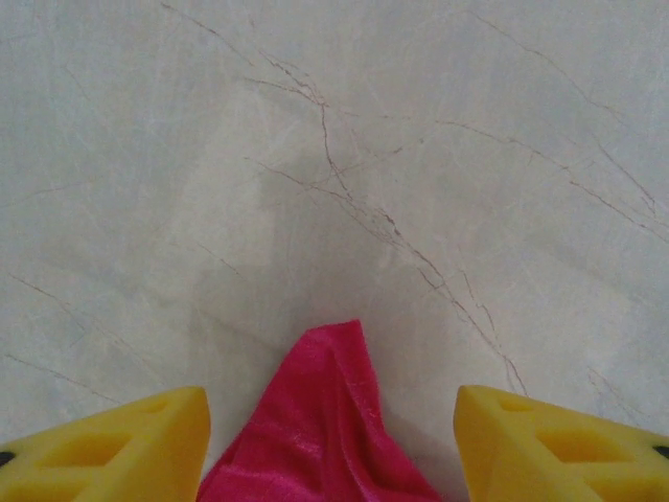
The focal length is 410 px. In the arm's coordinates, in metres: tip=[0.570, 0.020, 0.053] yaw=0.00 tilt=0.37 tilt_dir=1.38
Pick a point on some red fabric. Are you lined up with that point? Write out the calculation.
Red fabric: pixel (319, 439)
Where the gripper would land: (325, 372)
Offset right in the picture ≈ -0.003 m
Offset up in the picture ≈ -0.020 m
Picture right, in the arm's axes = (cos(yaw), sin(yaw)) = (cos(0.00), sin(0.00)) = (1.000, 0.000)
Picture up, in the arm's axes = (-sin(yaw), cos(yaw)) = (0.000, 1.000)
Move = offset right × picture right + offset up × picture up = -0.003 × (1.000, 0.000) + (-0.020) × (0.000, 1.000) = (-0.003, -0.020) m
Goal = tip + move = (0.570, 0.020) + (-0.003, -0.020) = (0.567, 0.000) m
Distance to move = √((-0.003)² + (-0.020)²) = 0.02022 m
Lined up (within 0.02 m)? 0.02022 ≥ 0.02, so no
